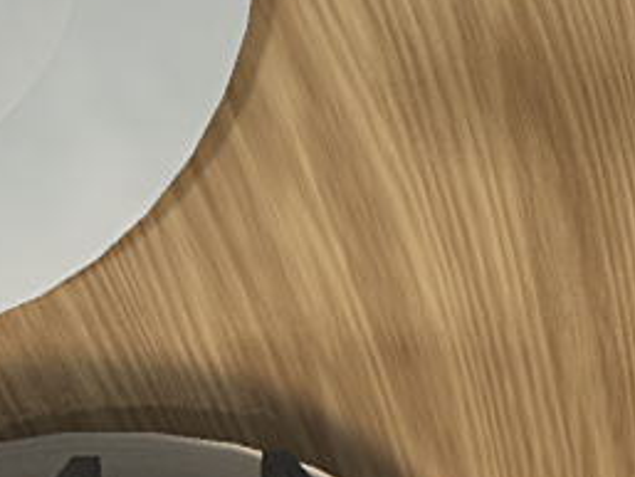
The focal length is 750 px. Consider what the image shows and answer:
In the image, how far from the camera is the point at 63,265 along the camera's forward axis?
180 millimetres

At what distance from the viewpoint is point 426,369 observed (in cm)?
22.8

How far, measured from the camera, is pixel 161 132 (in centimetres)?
17.9

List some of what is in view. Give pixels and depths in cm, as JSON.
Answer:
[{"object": "plate", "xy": [16, 60], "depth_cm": 17.9}]

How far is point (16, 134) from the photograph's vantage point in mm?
181

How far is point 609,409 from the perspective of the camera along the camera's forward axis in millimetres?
247
